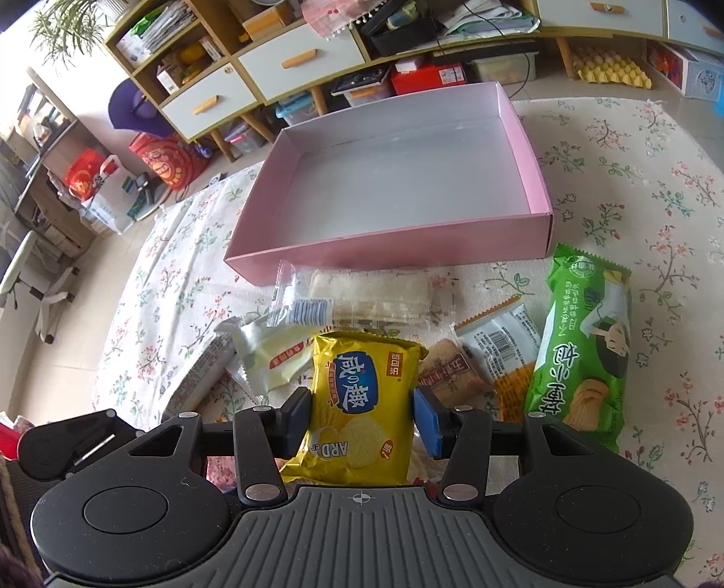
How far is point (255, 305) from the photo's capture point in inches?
11.40

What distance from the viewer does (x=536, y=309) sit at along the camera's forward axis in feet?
0.655

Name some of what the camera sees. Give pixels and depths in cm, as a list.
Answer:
- long green wafer packet (584, 348): 13.3 cm
- pink box (406, 182): 29.7 cm
- yellow cracker packet (363, 407): 12.9 cm

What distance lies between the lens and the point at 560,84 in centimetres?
74.6

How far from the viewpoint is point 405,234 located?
0.696 feet

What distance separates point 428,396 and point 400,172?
0.253 metres

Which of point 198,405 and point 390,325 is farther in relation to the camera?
point 198,405

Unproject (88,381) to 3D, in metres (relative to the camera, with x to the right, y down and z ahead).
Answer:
(-1.098, 0.278, 0.998)

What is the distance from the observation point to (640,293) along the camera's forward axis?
0.171 metres

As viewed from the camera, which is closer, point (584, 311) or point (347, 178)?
point (584, 311)

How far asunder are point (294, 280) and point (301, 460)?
0.148 m

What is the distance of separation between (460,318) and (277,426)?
0.155 meters

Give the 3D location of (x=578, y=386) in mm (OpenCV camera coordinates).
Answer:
(100, 35, 131)

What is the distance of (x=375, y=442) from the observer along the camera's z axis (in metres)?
0.126

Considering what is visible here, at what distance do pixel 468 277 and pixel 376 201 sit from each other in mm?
120

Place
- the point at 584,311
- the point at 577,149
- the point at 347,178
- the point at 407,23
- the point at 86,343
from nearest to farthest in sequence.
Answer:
the point at 584,311 → the point at 577,149 → the point at 347,178 → the point at 407,23 → the point at 86,343

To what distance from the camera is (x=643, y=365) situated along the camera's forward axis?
0.499ft

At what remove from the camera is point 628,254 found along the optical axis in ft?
0.608
